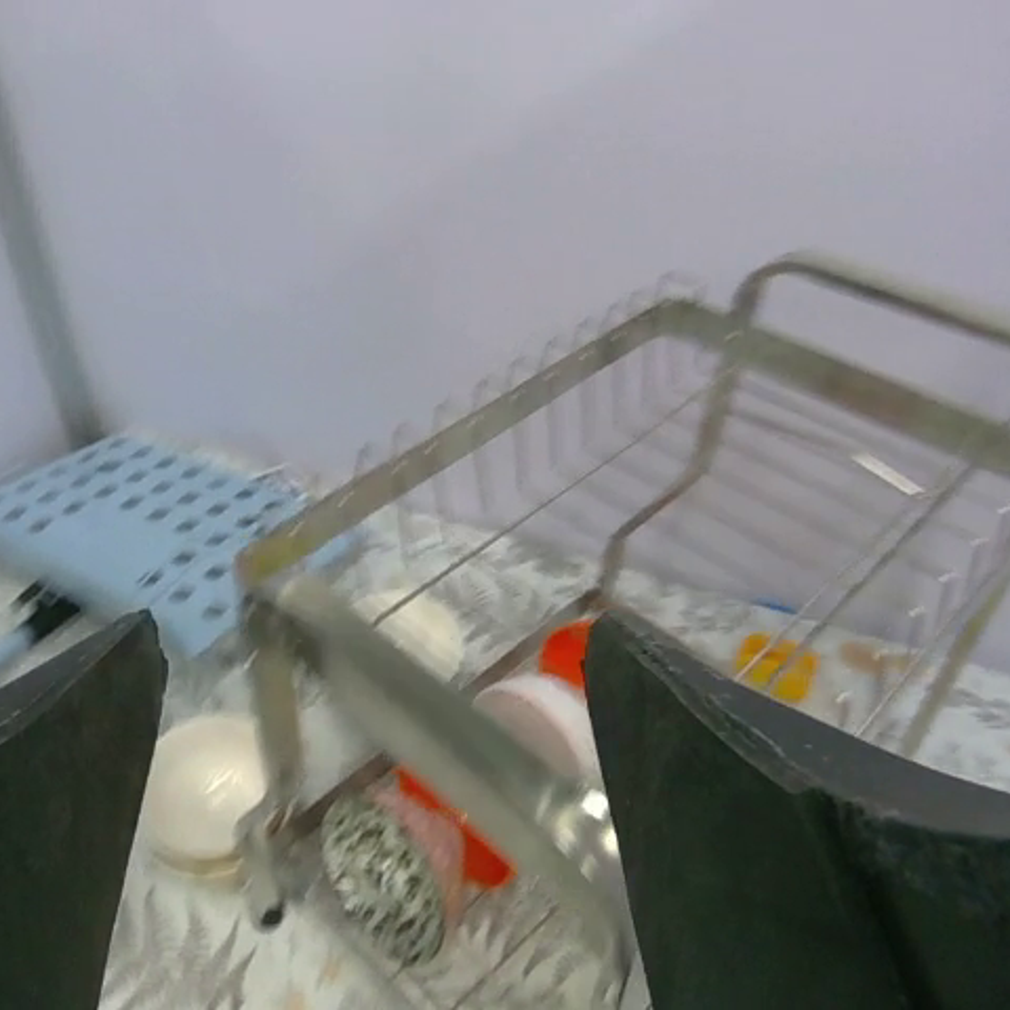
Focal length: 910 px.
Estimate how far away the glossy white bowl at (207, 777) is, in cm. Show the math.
Actual size ≈ 11.6 cm
Opposite edges: (185, 869), (224, 714)
Size in the image = sqrt((224 - 185)^2 + (869 - 714)^2) = 160 px
Distance from the camera = focal length * actual size / size in the image = 910 * 11.6 / 160 = 66.0 cm
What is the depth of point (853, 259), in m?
0.65
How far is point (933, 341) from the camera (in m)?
0.67
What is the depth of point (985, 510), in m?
0.71
